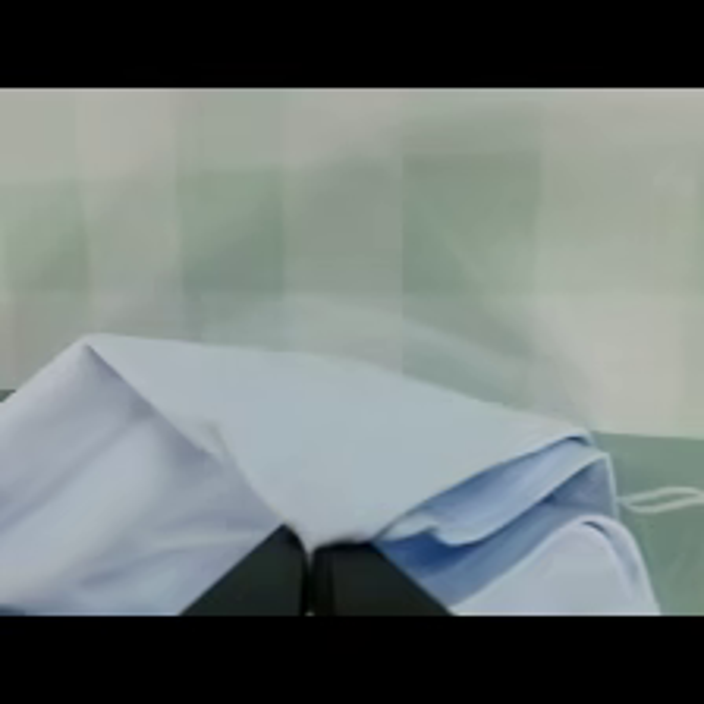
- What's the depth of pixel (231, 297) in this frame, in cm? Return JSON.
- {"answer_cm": 24.7}
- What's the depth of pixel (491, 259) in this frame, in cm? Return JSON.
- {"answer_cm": 21.2}
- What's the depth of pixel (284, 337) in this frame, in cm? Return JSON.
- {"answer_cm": 24.3}
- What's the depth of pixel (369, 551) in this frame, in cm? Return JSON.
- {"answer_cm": 16.3}
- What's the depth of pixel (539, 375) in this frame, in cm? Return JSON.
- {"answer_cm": 21.4}
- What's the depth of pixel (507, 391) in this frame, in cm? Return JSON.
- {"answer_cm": 21.8}
